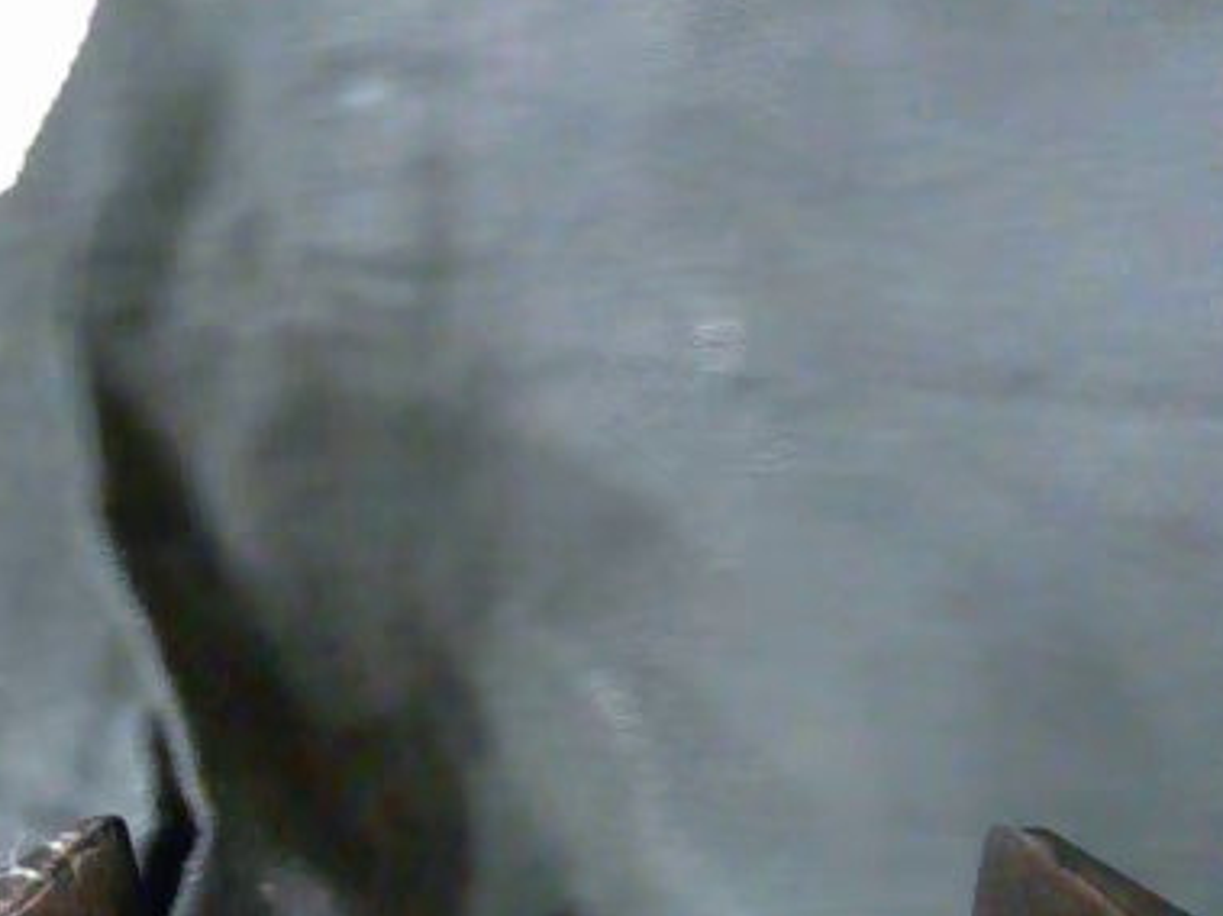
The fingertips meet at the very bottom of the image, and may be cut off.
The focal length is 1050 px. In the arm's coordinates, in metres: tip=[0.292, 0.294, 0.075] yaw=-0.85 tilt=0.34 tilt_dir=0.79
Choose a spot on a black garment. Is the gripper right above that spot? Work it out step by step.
Black garment: at (714, 401)
Spot straight below the gripper: (593, 667)
Gap right in the image ≈ 0.019 m
Gap up in the image ≈ 0.043 m
Image right, in the arm's axes = (cos(yaw), sin(yaw)) = (cos(-0.85), sin(-0.85)) = (0.660, -0.751)
Image up, in the arm's axes = (-sin(yaw), cos(yaw)) = (0.751, 0.660)
Move = gap right × image right + gap up × image up = 0.019 × (0.660, -0.751) + 0.043 × (0.751, 0.660) = (0.045, 0.014) m
New position = tip + move = (0.292, 0.294) + (0.045, 0.014) = (0.337, 0.308) m
Distance to move = √(0.045² + 0.014²) = 0.047 m
Lined up (within 0.02 m)? 0.047 ≥ 0.02, so no
